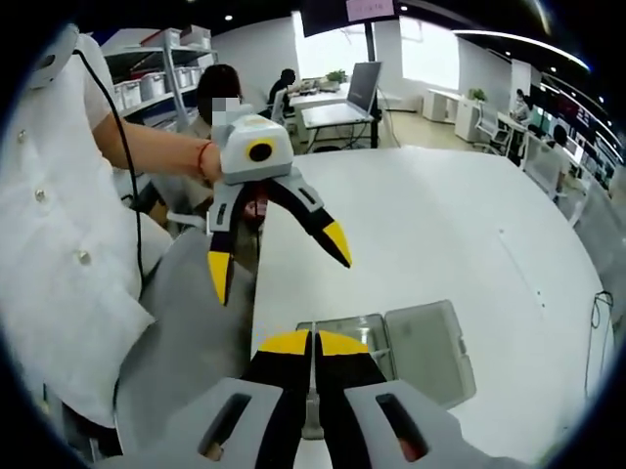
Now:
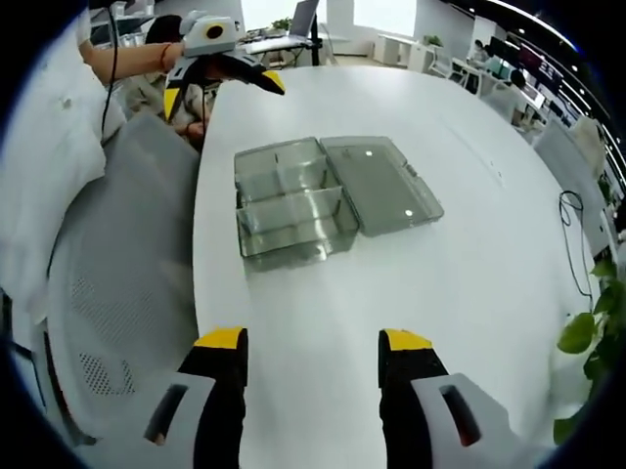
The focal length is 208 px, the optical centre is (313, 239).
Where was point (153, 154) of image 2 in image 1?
[203, 293]
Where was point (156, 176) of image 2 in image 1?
[208, 319]
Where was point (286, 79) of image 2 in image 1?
[343, 170]
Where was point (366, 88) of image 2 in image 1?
[427, 192]
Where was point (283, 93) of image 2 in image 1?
[348, 265]
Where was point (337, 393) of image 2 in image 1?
out of view
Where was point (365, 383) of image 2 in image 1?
out of view
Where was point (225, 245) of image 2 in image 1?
hidden
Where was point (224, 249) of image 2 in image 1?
hidden
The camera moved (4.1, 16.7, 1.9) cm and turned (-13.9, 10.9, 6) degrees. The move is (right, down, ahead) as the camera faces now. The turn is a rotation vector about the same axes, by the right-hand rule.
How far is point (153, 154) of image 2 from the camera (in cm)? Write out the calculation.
Same point in image 1: (203, 293)
Lens distortion: too large to triangulate
Estimated depth ~ 22.9 cm
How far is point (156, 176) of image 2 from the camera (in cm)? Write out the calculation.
Same point in image 1: (208, 319)
Lens distortion: too large to triangulate
Estimated depth ~ 23.2 cm
